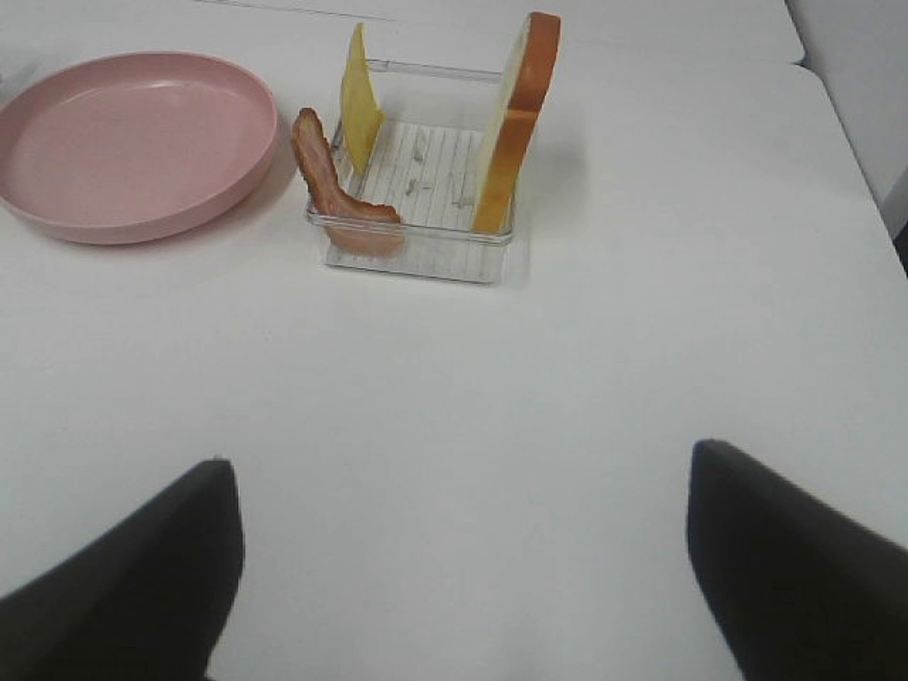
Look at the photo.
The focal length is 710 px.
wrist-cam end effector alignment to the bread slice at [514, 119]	right: 4 centimeters; up: 3 centimeters
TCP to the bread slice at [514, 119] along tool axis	34 centimeters
